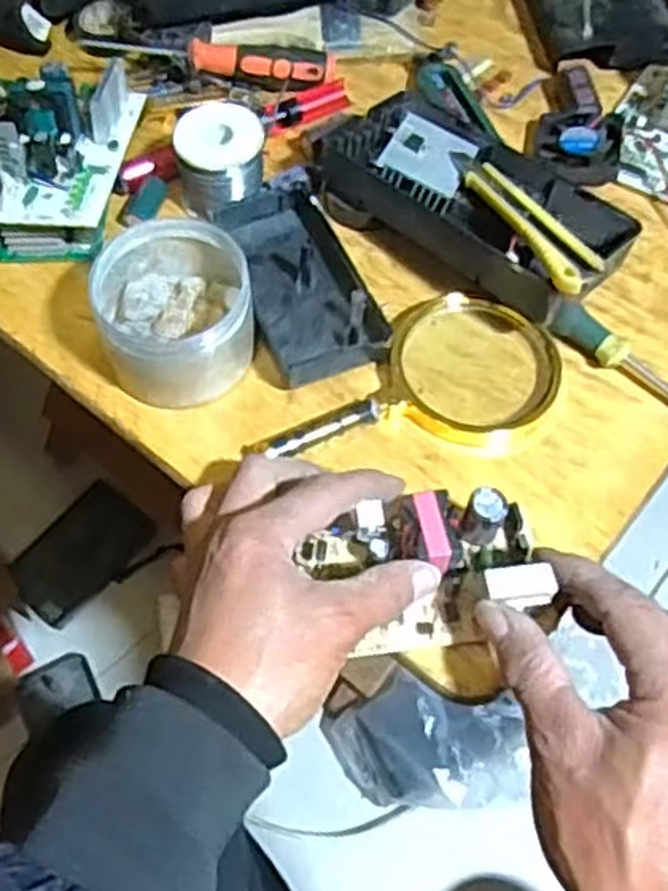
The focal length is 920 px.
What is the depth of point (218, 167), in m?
0.523
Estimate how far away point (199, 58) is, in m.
0.601
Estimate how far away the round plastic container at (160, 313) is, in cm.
49.9
